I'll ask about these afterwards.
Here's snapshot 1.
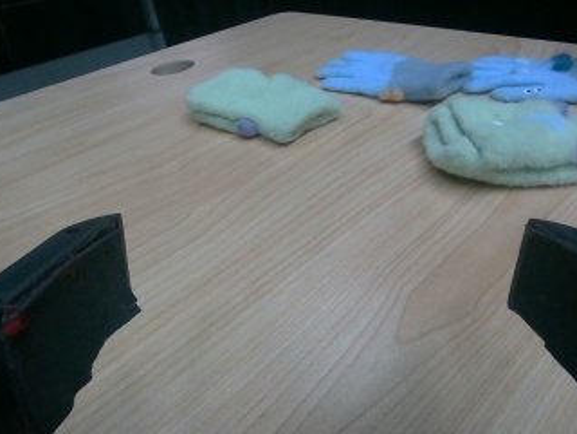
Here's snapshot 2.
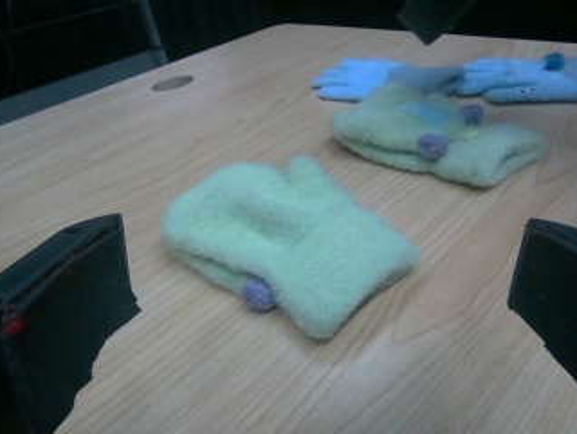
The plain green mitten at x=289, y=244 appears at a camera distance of 0.17 m.
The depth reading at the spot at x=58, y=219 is 0.25 m.
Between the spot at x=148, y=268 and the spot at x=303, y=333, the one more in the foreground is the spot at x=303, y=333.
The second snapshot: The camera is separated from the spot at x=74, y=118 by 0.41 m.
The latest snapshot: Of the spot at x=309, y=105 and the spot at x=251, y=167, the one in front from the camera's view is the spot at x=251, y=167.
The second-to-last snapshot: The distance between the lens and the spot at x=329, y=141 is 0.27 m.
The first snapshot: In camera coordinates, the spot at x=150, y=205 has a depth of 0.23 m.
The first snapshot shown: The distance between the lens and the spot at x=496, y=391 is 0.13 m.
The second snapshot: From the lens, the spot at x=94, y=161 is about 0.31 m away.
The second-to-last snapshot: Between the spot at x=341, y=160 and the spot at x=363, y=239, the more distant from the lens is the spot at x=341, y=160.
